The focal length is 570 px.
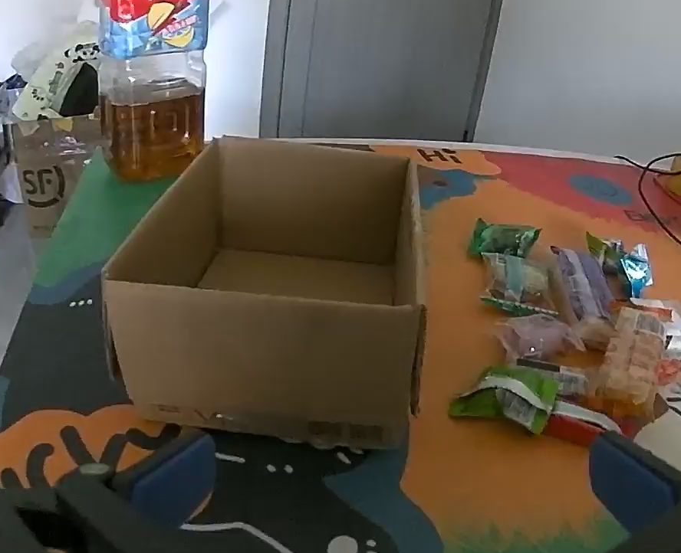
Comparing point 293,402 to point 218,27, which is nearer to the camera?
point 293,402

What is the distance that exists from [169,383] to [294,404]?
6.5 cm

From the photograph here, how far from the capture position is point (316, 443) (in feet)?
0.99

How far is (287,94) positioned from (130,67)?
5.290 feet

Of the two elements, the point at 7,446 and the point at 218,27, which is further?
the point at 218,27

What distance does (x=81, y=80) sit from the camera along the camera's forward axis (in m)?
1.54

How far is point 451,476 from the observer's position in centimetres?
29.4

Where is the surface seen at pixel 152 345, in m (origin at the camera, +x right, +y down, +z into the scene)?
(-0.091, 0.032, 0.264)

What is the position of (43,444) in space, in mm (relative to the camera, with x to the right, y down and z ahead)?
(-170, 92, 281)

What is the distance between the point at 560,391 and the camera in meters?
0.34

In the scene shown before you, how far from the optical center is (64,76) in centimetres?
149.0

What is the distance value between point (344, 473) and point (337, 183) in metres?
0.22

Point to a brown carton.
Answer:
(45,188)

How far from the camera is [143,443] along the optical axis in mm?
293

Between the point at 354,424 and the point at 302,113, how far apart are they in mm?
1935

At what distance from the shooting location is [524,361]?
349 millimetres

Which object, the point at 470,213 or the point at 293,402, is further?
the point at 470,213

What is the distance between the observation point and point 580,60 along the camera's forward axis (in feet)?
5.03
